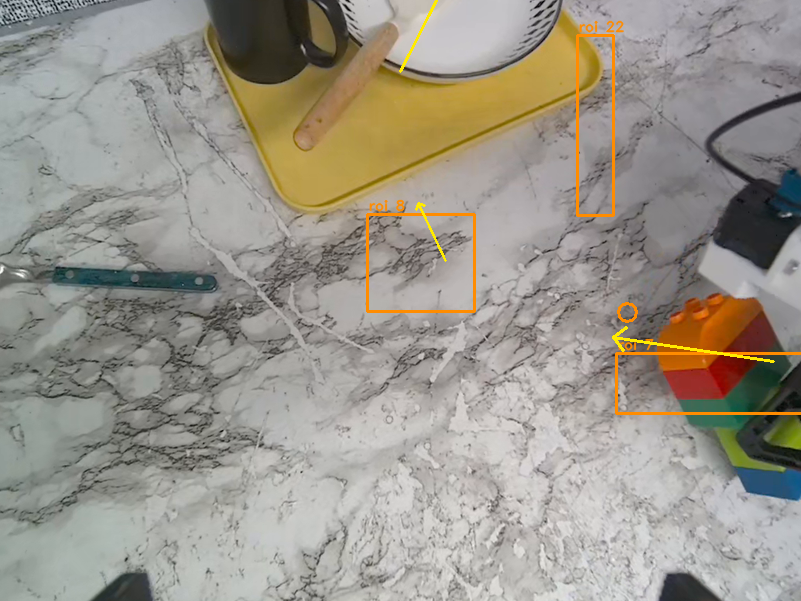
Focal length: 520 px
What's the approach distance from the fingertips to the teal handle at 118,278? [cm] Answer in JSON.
{"answer_cm": 27.2}
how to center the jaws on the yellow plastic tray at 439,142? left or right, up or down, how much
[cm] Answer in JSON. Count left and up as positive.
{"left_cm": -3.7, "up_cm": 0.7}
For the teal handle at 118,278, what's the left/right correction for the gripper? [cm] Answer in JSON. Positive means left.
{"left_cm": 19.4}
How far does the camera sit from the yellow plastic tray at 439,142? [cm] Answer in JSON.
{"answer_cm": 42.4}
